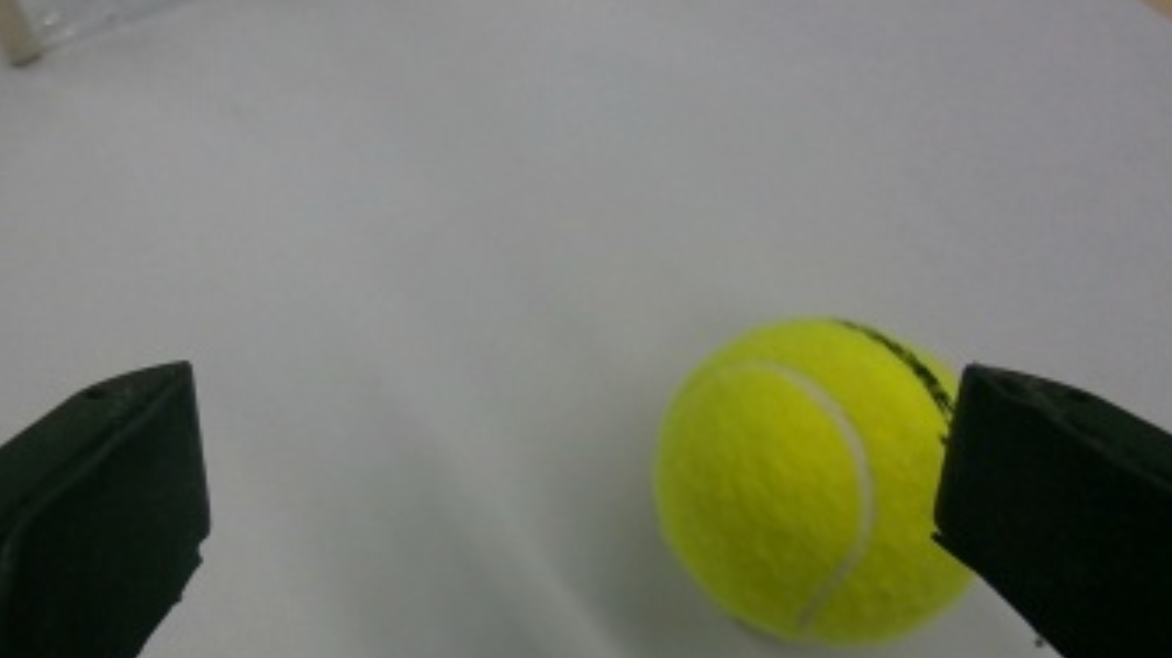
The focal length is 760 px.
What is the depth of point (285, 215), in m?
0.223
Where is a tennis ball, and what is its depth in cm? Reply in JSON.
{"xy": [809, 414], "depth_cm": 13.4}
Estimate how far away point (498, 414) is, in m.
0.198
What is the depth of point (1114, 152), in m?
0.247
